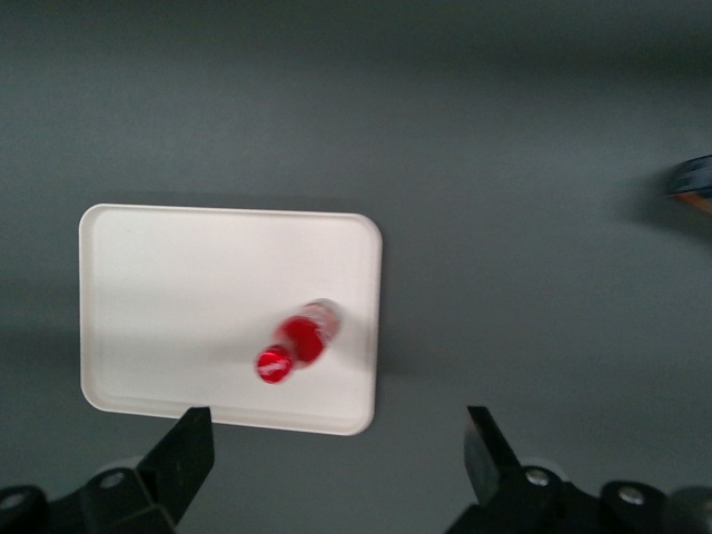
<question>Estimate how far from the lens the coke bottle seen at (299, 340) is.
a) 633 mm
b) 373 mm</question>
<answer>b)</answer>
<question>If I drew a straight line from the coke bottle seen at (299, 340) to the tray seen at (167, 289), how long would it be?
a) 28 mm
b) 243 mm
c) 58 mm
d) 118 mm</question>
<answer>b)</answer>
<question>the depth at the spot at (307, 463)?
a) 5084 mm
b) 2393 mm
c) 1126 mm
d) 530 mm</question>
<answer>d)</answer>
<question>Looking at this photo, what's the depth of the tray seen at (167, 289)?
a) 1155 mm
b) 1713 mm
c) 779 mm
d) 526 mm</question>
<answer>d)</answer>
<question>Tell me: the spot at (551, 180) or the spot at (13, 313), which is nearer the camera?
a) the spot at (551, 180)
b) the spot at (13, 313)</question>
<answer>a)</answer>
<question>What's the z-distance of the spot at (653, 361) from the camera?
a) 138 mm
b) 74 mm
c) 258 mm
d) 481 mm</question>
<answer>d)</answer>
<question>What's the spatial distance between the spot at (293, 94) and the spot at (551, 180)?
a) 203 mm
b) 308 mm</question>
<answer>b)</answer>
